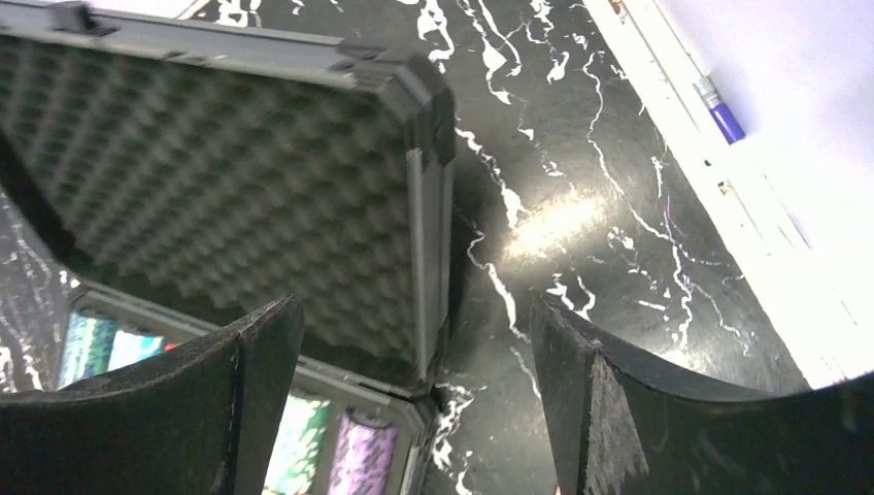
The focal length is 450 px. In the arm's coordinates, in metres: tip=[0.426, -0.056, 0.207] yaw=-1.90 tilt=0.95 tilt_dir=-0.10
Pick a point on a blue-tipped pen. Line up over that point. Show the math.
Blue-tipped pen: pixel (716, 111)
Where the gripper would land: (502, 285)
Error right in the picture ≈ 0.145 m
Error up in the picture ≈ 0.115 m
Picture right, in the arm's axes = (cos(yaw), sin(yaw)) = (cos(-1.90), sin(-1.90)) = (-0.323, -0.946)
Picture up, in the arm's axes = (-sin(yaw), cos(yaw)) = (0.946, -0.323)
Move = error right × picture right + error up × picture up = 0.145 × (-0.323, -0.946) + 0.115 × (0.946, -0.323) = (0.062, -0.174) m
Goal = tip + move = (0.426, -0.056) + (0.062, -0.174) = (0.488, -0.230) m
Length of the move = √(0.062² + (-0.174)²) = 0.185 m
Already lined up (within 0.02 m)? 0.185 ≥ 0.02, so no
